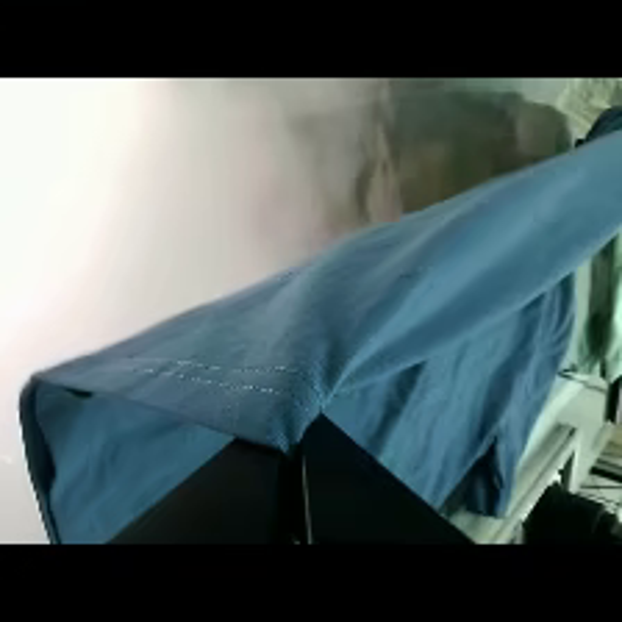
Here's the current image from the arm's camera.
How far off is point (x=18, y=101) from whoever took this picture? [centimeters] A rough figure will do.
Its depth is about 26 centimetres.
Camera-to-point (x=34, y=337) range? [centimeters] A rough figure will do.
The depth is 28 centimetres.
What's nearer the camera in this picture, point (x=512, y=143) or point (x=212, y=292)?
Point (x=212, y=292) is closer to the camera.
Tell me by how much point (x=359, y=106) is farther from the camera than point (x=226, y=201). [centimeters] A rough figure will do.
Roughly 7 centimetres.
